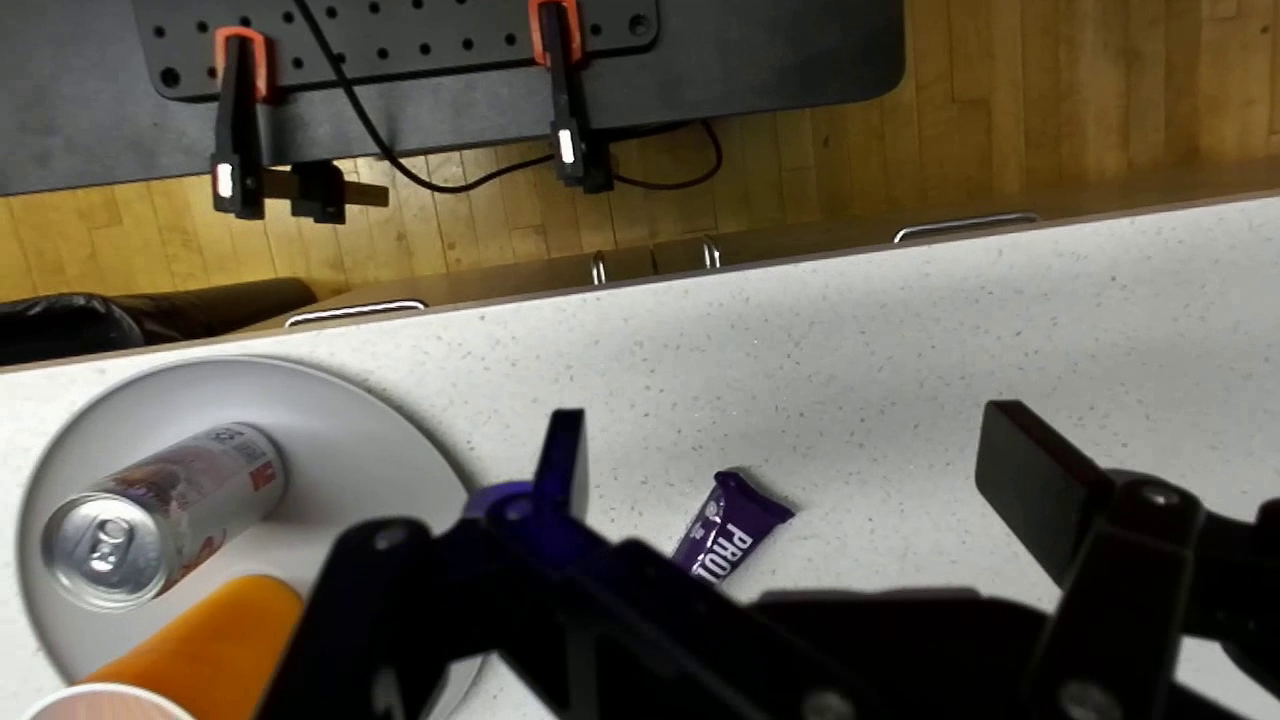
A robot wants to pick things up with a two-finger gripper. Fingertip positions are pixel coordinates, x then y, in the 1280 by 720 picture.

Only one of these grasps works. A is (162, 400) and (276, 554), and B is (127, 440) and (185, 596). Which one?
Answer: B

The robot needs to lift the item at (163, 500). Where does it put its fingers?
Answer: [[94, 458], [206, 587]]

